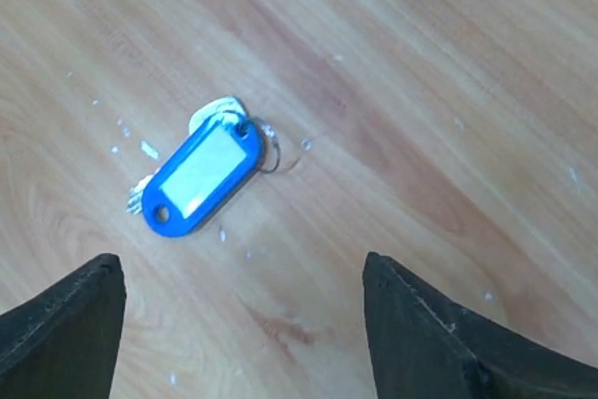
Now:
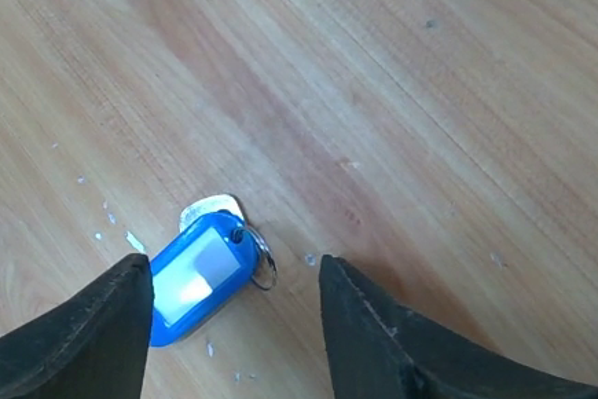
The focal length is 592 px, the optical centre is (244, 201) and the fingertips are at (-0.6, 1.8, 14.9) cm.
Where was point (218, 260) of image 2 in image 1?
[226, 155]
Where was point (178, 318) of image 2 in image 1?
[191, 211]
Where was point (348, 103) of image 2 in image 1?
[329, 8]
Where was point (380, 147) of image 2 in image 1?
[358, 41]
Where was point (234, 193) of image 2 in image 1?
[236, 95]
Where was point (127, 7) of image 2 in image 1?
out of view
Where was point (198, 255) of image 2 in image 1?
[207, 153]
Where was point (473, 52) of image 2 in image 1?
out of view
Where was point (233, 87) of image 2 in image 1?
[230, 5]
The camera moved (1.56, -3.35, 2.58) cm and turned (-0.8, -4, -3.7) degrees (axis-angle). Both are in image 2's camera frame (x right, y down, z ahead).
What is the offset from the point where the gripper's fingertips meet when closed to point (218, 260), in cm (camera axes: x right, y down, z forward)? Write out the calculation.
Match in image 1: (226, 155)
Lens distortion: small
With the camera's turn undone = (226, 155) rotated by (0.8, 4, 3.7) degrees = (271, 147)
Disparity in y = 147 - 260 = -113 px
Pixels from centre = 147 - 201 = -54 px
Depth = (focal length * move down - pixels from centre * move ahead) / disparity = (592 * (-3.35) - (-54) * 2.58) / (-113) = (-1983.2 - (-139.32)) / (-113) = -1843.88 / (-113) = 16.3 cm
Right of the camera = (x - centre x) * depth / focal length = (218 - 244) * 16.3 / 592 = -0.7 cm
Down from the camera = (y - centre y) * depth / focal length = (260 - 201) * 16.3 / 592 = 1.6 cm
Offset = (right, down, depth) - fingertips = (-0.7, 1.6, 16.3) - (-0.6, 1.8, 14.9) = (-0.1, -0.2, 1.4) cm
Would closing now pinch that exact spot? maybe
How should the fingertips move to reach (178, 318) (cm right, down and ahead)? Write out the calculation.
Match in image 1: (191, 211)
Lens distortion: small
With the camera's turn undone = (191, 211) rotated by (0.8, 4, 3.7) degrees = (232, 201)
Disparity in y = 201 - 318 = -117 px
Pixels from centre = 201 - 201 = 0 px
Depth = (focal length * move down - pixels from centre * move ahead) / disparity = (592 * (-3.35) - 0 * 2.58) / (-117) = (-1983.2 - 0) / (-117) = -1983.2 / (-117) = 17.0 cm
Right of the camera = (x - centre x) * depth / focal length = (178 - 244) * 17.0 / 592 = -1.9 cm
Down from the camera = (y - centre y) * depth / focal length = (318 - 201) * 17.0 / 592 = 3.4 cm
Offset = (right, down, depth) - fingertips = (-1.9, 3.4, 17.0) - (-0.6, 1.8, 14.9) = (-1.3, 1.6, 2.1) cm
Would closing now pinch that exact spot? no
